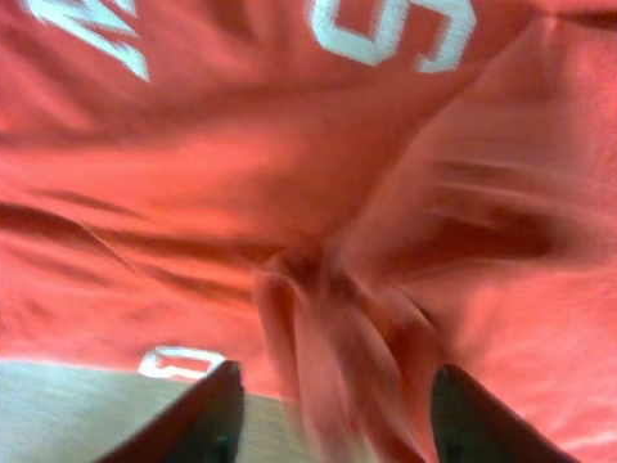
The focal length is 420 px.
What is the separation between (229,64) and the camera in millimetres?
160

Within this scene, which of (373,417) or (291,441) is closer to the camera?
(373,417)

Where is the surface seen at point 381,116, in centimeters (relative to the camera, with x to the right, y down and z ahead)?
(2.7, -4.2, 15.1)

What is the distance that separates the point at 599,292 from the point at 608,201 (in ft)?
0.119

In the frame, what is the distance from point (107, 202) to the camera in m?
0.189

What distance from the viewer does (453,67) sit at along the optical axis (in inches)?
5.46

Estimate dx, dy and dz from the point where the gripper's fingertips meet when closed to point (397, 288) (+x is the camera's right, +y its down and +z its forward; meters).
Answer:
(0.030, -0.011, 0.073)

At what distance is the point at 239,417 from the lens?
9.9cm

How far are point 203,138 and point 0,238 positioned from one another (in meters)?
0.111

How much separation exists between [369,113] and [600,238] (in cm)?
9.6

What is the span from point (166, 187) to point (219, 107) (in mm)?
42

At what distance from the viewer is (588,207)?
14.2 centimetres

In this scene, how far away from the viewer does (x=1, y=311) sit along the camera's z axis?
0.751 feet

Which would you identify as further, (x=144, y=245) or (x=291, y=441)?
(x=291, y=441)

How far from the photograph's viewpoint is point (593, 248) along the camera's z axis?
14.6 centimetres

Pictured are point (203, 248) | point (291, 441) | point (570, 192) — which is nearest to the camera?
point (570, 192)

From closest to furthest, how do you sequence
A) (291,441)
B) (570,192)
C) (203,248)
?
(570,192), (203,248), (291,441)

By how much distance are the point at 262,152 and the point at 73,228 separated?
0.099 meters

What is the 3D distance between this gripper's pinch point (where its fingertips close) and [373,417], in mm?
116

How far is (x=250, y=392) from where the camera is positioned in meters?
0.217

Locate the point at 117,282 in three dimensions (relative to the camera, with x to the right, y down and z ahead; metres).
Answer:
(-0.091, 0.024, 0.206)

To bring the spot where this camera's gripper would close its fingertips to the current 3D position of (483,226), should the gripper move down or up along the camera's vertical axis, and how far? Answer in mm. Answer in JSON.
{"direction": "up", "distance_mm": 36}

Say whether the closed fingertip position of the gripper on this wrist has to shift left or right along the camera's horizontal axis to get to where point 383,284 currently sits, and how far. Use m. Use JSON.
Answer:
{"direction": "right", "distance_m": 0.025}

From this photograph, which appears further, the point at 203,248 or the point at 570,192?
the point at 203,248

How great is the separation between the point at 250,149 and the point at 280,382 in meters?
0.112

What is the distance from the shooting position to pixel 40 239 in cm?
19.9

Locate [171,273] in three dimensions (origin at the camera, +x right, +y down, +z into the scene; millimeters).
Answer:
(-63, 19, 199)
